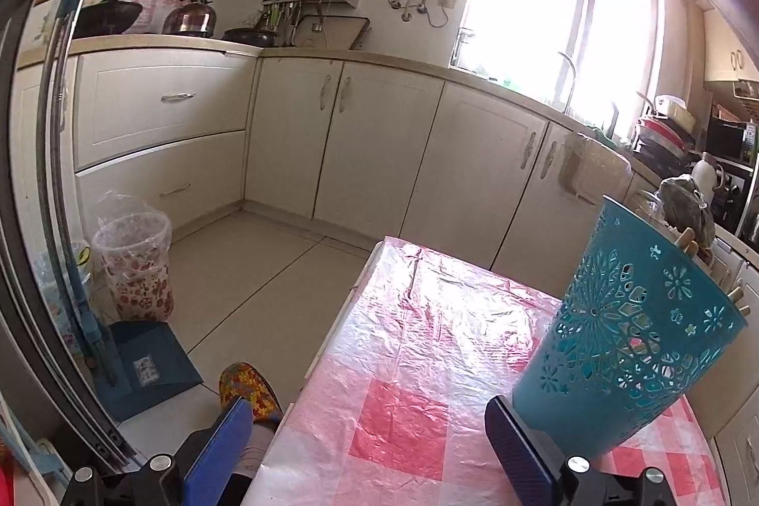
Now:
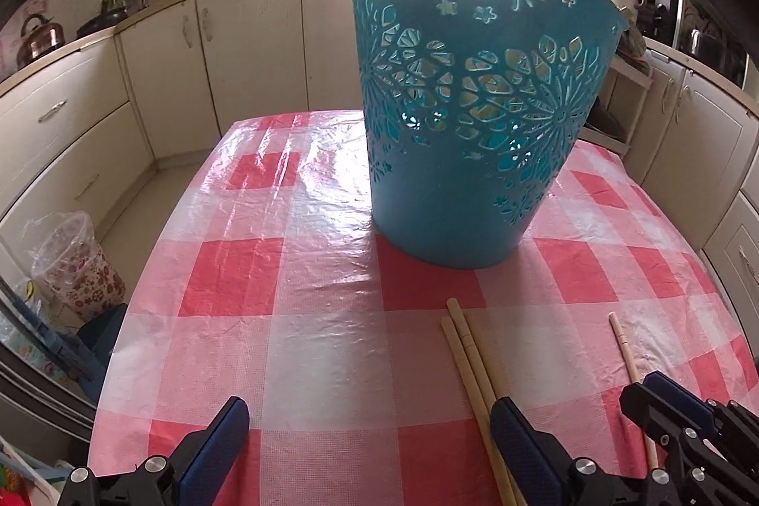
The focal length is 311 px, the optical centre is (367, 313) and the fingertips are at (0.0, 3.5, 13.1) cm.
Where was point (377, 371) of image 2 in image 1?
out of view
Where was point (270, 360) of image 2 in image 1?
out of view
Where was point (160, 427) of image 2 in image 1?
out of view
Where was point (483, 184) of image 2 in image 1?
[620, 423]
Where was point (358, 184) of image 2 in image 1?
[501, 367]
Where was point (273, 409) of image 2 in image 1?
out of view
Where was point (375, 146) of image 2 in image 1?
[562, 369]
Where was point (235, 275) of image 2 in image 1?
[407, 430]
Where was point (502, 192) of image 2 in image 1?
[626, 429]
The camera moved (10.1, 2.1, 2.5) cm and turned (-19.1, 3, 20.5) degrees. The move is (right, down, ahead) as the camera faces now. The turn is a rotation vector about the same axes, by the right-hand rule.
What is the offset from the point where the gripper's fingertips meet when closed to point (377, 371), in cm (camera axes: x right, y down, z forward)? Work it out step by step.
Same point in image 1: out of view, so can't triangulate
Depth by eye ≈ 13.5 cm
Right of the camera = (x - centre x) * depth / focal length = (377 - 367) * 13.5 / 311 = 0.4 cm
Down from the camera = (y - centre y) * depth / focal length = (371 - 313) * 13.5 / 311 = 2.5 cm
From the fingertips = (right, down, depth) - fingertips = (0.4, 2.5, 13.5) - (0.0, 3.5, 13.1) = (0.4, -1.0, 0.4) cm
Between the fingers? maybe
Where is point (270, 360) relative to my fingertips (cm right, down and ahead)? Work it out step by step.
Same point in image 1: out of view, so can't triangulate
Depth by eye ≈ 13.6 cm
Right of the camera ≈ -4.4 cm
Down from the camera ≈ 2.1 cm
From the fingertips = (right, down, depth) - fingertips = (-4.4, 2.1, 13.6) - (0.0, 3.5, 13.1) = (-4.4, -1.4, 0.5) cm
Between the fingers? maybe
